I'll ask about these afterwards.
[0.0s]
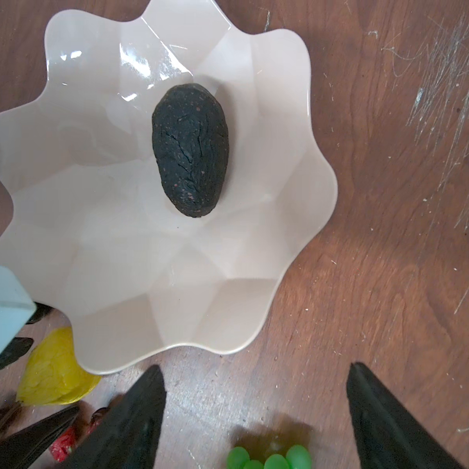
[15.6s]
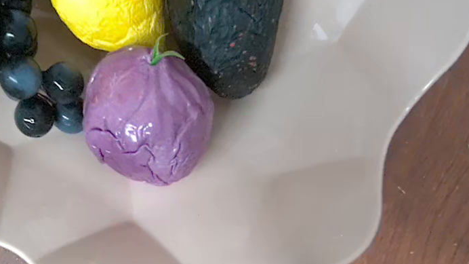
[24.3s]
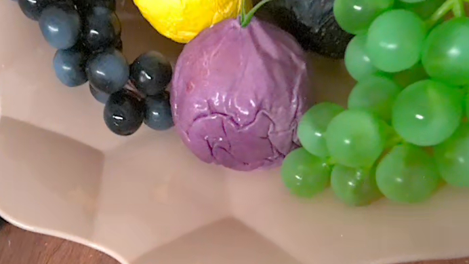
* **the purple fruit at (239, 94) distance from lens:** 7 inches.
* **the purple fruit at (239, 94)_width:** 2 inches.
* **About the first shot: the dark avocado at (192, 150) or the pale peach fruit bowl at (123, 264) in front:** The dark avocado.
